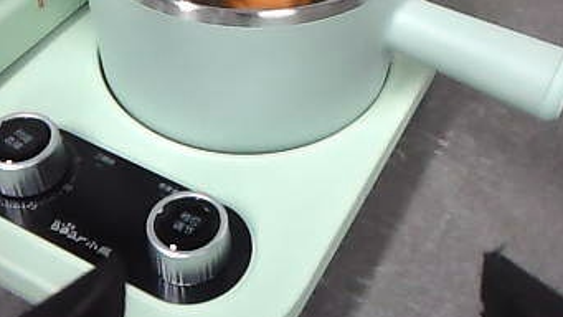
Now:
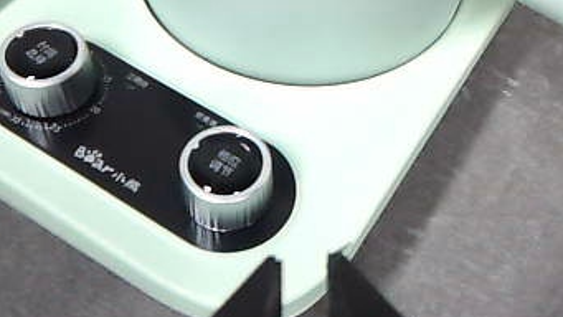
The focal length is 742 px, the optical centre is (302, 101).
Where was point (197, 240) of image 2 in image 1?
[165, 295]
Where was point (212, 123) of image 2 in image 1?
[173, 190]
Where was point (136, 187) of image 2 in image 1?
[108, 252]
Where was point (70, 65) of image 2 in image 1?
[44, 148]
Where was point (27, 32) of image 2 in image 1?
[4, 122]
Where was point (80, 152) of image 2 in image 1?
[55, 226]
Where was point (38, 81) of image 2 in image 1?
[16, 164]
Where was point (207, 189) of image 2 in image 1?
[172, 247]
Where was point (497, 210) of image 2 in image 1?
[436, 256]
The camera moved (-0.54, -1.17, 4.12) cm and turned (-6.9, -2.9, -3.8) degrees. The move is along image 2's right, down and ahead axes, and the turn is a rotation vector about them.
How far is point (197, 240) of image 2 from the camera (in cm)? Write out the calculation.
Match in image 1: (165, 295)
Lens distortion: small
Without the rotation = (165, 295) rotated by (6.9, 2.9, 3.8) degrees = (197, 193)
Parallax in y = 193 − 240 = -47 px
Pixels from centre = 193 − 101 = 92 px
Depth = (focal length × move down − pixels from centre × move ahead) ÷ parallax = (742 × (-1.17) − 92 × 4.12) ÷ (-47) = (-868.14 − 379.04) ÷ (-47) = -1247.18 ÷ (-47) = 26.5 cm
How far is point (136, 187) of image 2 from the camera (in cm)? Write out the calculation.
Match in image 1: (108, 252)
Lens distortion: small
Without the rotation = (108, 252) rotated by (6.9, 2.9, 3.8) degrees = (144, 148)
Parallax in y = 148 − 187 = -39 px
Pixels from centre = 148 − 101 = 47 px
Depth = (focal length × move down − pixels from centre × move ahead) ÷ parallax = (742 × (-1.17) − 47 × 4.12) ÷ (-39) = (-868.14 − 193.64) ÷ (-39) = -1061.78 ÷ (-39) = 27.2 cm
